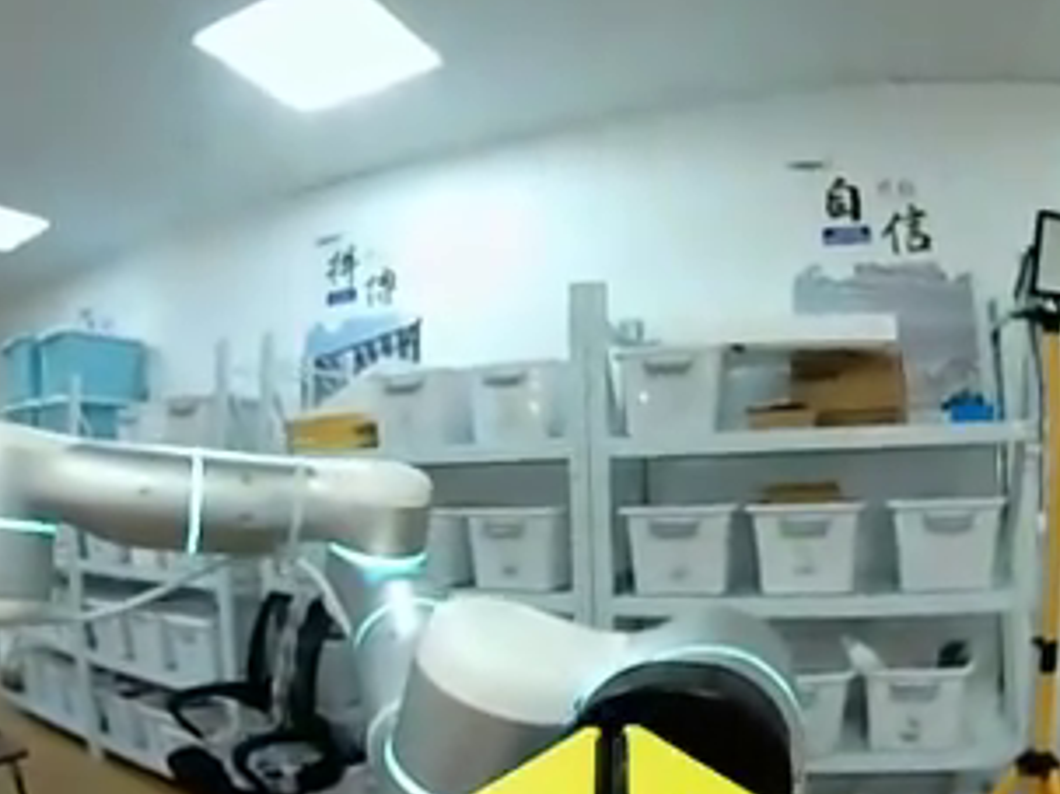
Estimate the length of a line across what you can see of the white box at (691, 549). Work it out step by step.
Real size ≈ 25.1 cm
Endpoints: (632, 552), (730, 548)
Apparent size = sqrt((730 - 632)^2 + (552 - 548)^2) = 98 px
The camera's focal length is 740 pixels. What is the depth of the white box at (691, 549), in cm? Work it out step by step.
Distance from the camera = focal length * real size / apparent size = 740 * 25.1 / 98 = 189.5 cm
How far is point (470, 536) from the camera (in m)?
2.09
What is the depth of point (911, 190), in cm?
220.1
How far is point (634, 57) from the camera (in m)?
2.17
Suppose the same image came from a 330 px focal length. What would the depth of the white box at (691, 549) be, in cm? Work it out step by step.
Distance from the camera = focal length * real size / apparent size = 330 * 25.1 / 98 = 84.5 cm
